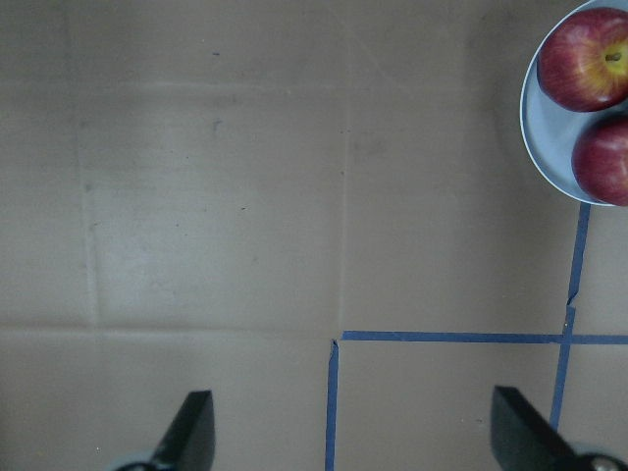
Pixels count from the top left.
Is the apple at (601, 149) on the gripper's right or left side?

Right

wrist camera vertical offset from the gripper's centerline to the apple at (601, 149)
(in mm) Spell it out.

Up: one hundred four millimetres

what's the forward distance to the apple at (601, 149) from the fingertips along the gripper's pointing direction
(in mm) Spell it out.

Two hundred thirty-two millimetres

